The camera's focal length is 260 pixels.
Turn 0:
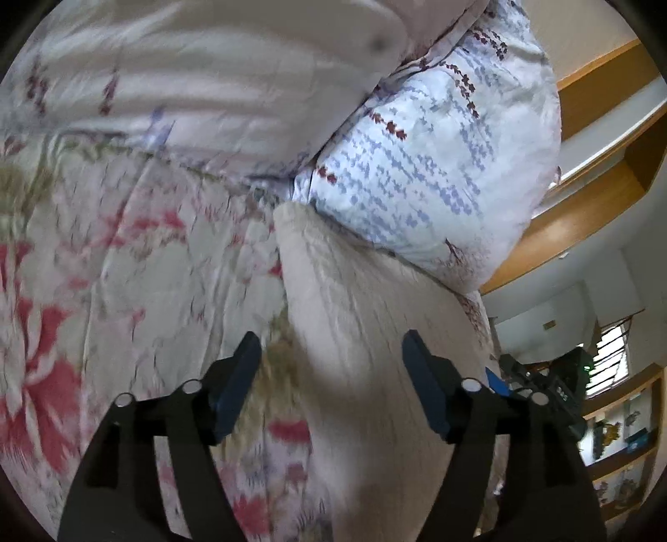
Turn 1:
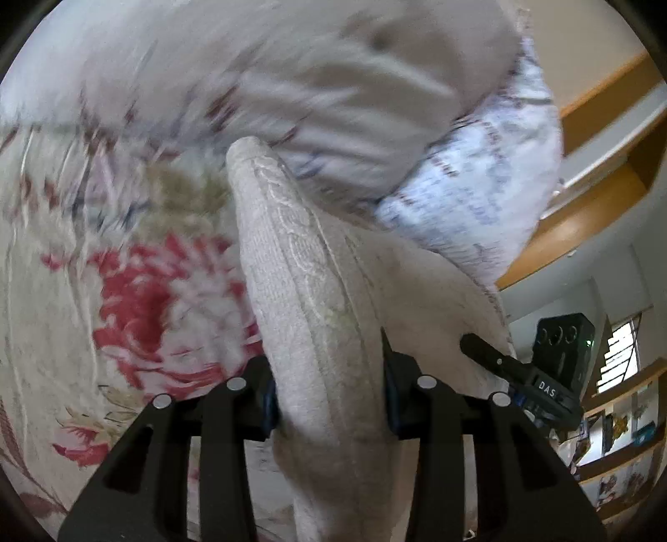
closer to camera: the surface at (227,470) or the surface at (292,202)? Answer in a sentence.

The nearer one is the surface at (227,470).

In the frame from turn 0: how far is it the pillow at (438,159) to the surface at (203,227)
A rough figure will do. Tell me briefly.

20 centimeters or so.

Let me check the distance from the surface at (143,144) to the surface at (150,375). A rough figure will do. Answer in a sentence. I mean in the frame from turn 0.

The distance is about 14 centimeters.

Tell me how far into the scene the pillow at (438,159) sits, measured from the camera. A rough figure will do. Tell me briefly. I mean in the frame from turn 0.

20 centimeters or so.

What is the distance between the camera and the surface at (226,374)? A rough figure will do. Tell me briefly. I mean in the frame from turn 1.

12 centimeters or so.

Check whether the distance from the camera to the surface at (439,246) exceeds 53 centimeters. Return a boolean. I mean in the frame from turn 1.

false

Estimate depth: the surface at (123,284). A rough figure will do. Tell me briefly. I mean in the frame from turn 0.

Estimated at 9 centimeters.

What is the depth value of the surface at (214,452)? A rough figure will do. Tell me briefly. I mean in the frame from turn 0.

9 centimeters.

